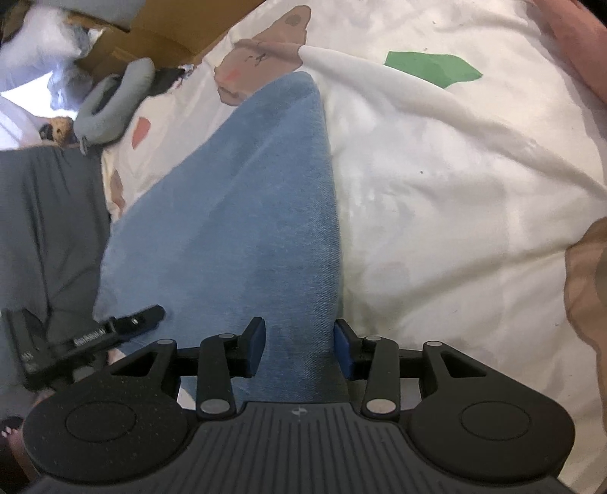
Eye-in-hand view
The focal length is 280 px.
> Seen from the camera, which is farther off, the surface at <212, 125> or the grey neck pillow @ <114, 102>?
My answer is the grey neck pillow @ <114, 102>.
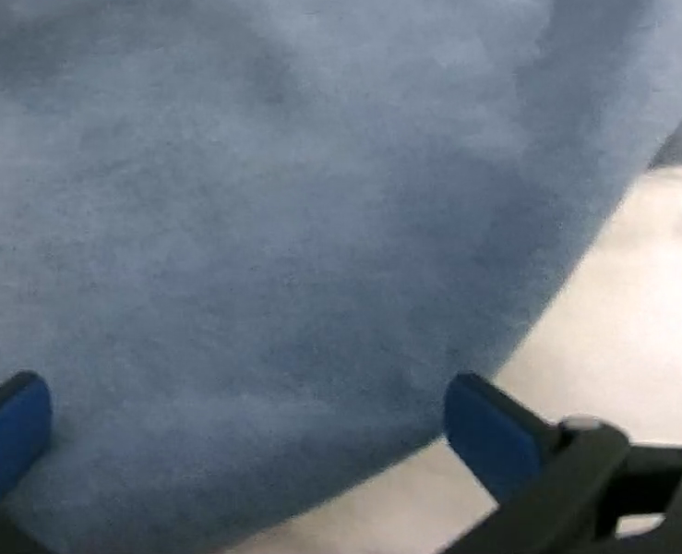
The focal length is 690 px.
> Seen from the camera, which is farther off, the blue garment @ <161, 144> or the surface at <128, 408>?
My answer is the blue garment @ <161, 144>.
